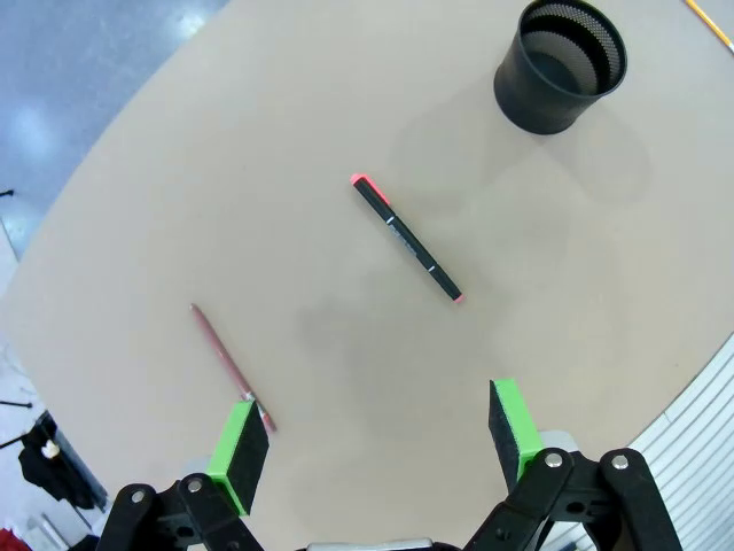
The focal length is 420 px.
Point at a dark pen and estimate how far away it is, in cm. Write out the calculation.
Position in the image: (408, 238)
Endpoints: (355, 175), (460, 299)
Size in the image = √((460 − 355)² + (299 − 175)²) = 162 px
Actual size ≈ 13.5 cm
Distance from the camera = focal length × actual size / size in the image = 420 × 13.5 / 162 = 35.0 cm
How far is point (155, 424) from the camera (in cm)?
39.0
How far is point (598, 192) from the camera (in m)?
0.324
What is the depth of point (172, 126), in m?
0.363
